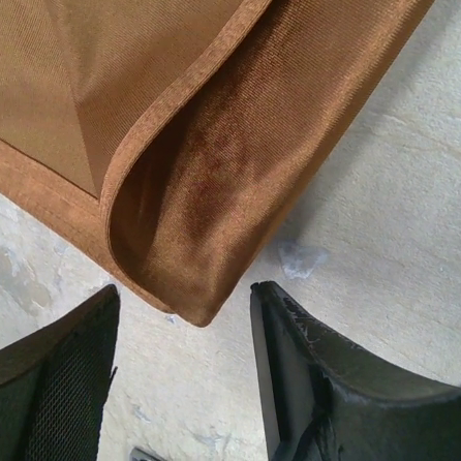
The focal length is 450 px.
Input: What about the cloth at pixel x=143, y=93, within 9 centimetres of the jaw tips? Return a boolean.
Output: true
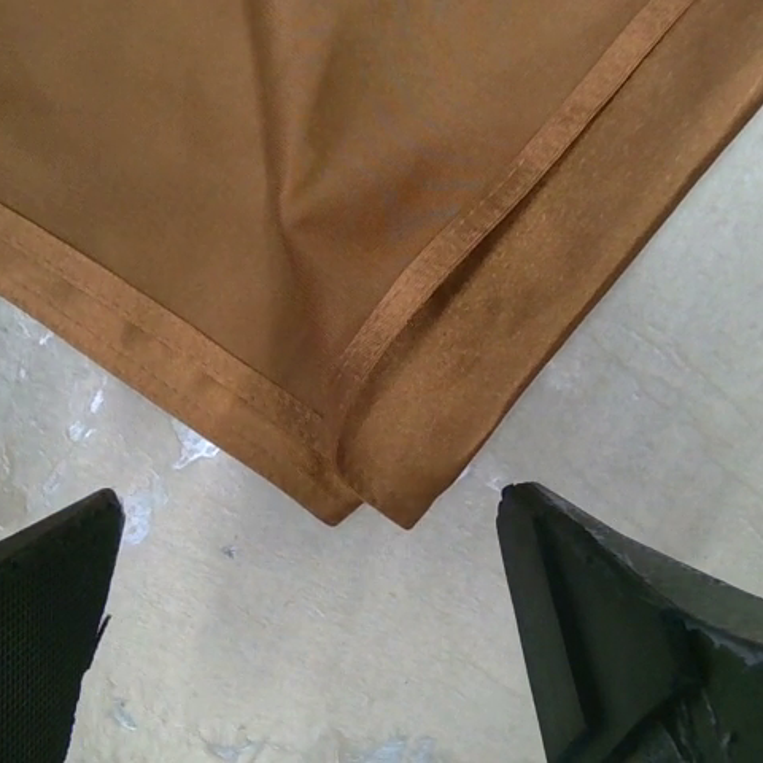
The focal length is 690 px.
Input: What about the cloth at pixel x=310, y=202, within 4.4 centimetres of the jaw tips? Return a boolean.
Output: false
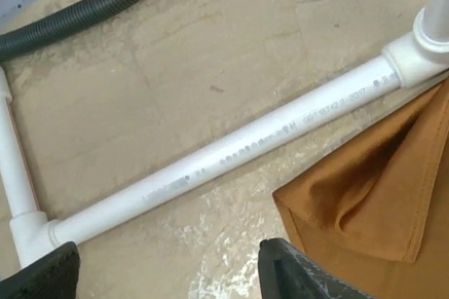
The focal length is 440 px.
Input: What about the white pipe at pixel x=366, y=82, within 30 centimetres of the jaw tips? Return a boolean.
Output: true
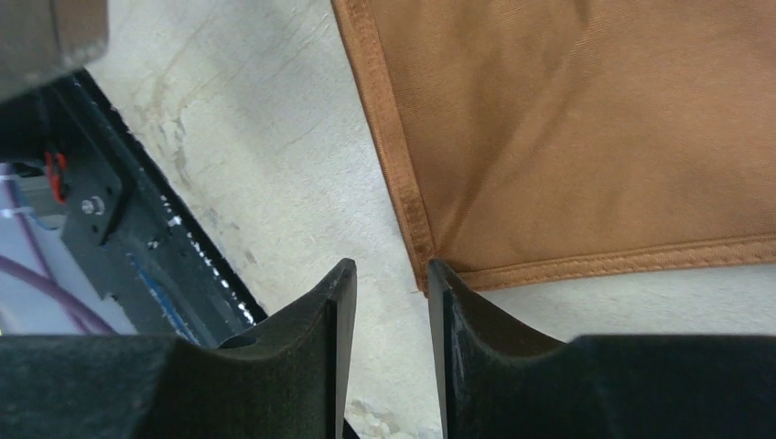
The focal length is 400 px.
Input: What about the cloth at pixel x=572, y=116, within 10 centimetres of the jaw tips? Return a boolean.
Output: true
